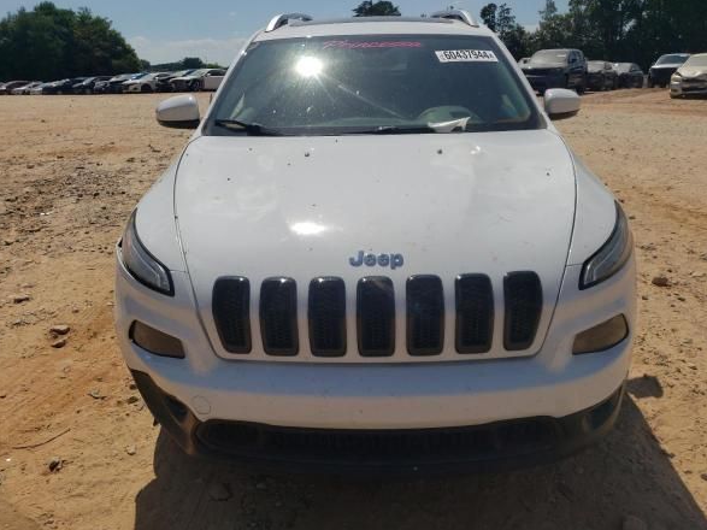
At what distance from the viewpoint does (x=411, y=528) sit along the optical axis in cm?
234

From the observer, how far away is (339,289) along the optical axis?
6.57ft

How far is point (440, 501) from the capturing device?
247 centimetres

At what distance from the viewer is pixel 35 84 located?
50.7 m

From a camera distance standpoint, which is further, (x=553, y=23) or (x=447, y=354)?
(x=553, y=23)

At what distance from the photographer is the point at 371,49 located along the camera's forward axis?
11.8 feet

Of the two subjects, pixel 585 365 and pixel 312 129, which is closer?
pixel 585 365

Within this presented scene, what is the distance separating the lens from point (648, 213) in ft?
19.6

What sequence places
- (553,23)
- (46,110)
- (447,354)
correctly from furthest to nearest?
(553,23) → (46,110) → (447,354)

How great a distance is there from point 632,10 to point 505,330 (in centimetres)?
6790

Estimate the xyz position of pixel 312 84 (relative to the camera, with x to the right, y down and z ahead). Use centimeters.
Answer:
(-21, -93, 340)

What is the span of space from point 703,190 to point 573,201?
5.16 m

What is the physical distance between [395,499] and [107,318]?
7.66 feet

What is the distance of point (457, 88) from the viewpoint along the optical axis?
342cm

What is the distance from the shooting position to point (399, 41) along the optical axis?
368cm

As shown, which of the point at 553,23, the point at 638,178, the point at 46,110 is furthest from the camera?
the point at 553,23

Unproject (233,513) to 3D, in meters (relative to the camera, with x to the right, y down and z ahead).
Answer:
(-0.44, 0.91, 2.43)

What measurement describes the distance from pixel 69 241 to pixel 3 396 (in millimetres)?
2401

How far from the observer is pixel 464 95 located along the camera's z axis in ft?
11.1

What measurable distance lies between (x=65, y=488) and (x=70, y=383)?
2.83ft

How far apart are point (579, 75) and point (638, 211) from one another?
2082 centimetres

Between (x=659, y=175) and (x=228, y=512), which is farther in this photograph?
(x=659, y=175)

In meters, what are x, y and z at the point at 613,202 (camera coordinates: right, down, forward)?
(1.01, -0.24, 2.55)
